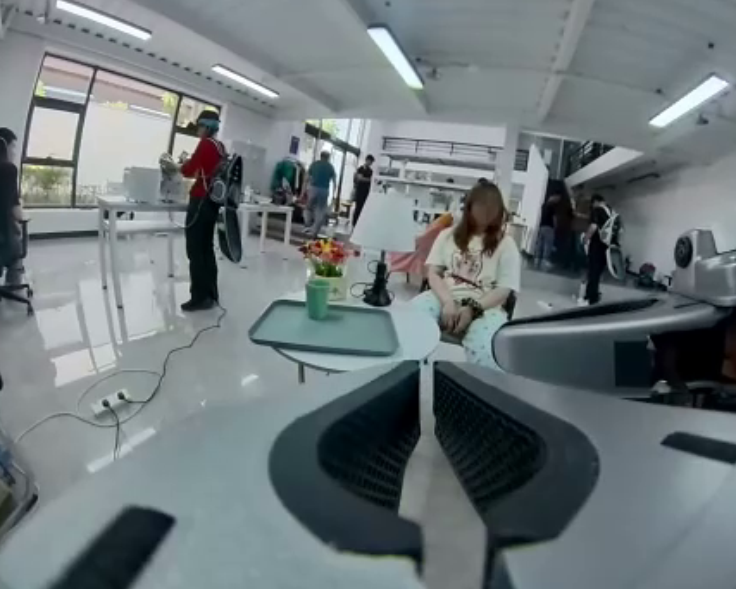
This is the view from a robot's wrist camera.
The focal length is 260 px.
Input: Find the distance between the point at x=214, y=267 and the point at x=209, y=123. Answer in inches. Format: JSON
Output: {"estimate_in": 45.6}
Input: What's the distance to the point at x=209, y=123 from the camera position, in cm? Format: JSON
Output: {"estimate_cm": 168.3}
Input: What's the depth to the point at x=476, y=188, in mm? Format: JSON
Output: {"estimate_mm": 1217}
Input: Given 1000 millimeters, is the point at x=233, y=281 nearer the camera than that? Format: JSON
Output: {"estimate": false}
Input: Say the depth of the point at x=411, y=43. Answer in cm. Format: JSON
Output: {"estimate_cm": 203.6}
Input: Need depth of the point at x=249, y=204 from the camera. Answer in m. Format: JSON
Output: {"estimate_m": 3.065}
